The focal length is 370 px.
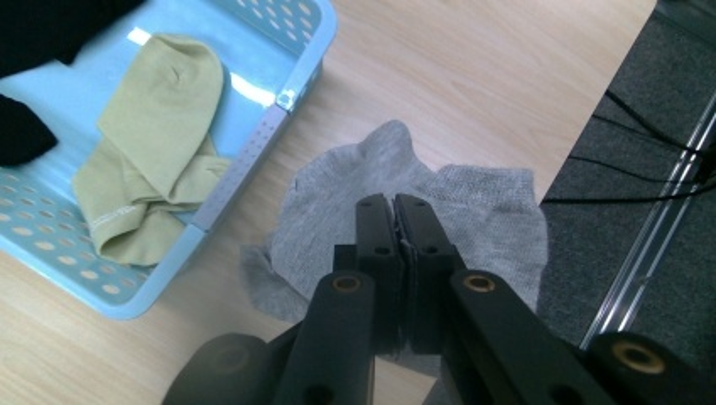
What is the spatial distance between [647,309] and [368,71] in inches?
42.66

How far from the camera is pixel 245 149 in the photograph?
199mm

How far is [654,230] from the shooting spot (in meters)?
0.963

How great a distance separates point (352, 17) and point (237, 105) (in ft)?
0.373

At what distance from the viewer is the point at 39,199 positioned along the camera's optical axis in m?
0.250

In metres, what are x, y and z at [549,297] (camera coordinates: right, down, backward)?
(0.502, 0.251, -0.954)

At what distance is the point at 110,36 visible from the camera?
281 millimetres

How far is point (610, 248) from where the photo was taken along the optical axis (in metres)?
0.960

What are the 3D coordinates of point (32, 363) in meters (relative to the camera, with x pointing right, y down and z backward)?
(-0.242, 0.121, -0.272)

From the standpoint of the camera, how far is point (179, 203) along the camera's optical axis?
0.256 meters

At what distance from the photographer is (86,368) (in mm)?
273

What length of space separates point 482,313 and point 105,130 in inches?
11.73

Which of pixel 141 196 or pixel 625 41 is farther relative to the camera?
pixel 625 41

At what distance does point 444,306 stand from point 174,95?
0.891ft

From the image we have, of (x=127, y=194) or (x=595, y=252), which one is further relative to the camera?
(x=595, y=252)

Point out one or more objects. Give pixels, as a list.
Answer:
- cloth (338,203)

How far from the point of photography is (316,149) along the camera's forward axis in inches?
11.22

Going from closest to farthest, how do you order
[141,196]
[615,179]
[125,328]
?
[141,196] → [125,328] → [615,179]
